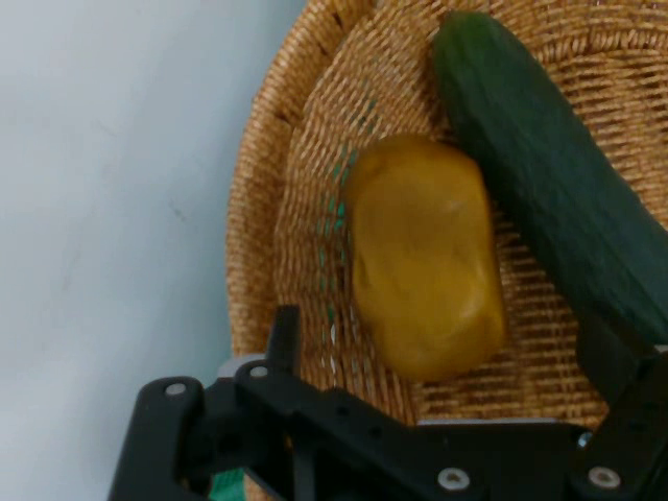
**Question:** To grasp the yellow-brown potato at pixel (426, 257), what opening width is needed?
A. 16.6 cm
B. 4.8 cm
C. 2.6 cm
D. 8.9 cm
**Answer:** B

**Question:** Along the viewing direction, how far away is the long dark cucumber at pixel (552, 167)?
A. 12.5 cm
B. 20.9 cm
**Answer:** B

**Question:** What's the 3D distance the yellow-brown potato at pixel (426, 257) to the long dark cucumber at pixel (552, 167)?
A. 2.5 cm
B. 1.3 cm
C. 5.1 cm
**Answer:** C

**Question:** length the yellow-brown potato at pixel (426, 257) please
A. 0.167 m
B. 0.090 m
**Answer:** B

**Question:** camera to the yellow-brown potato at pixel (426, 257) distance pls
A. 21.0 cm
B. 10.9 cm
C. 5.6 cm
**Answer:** A

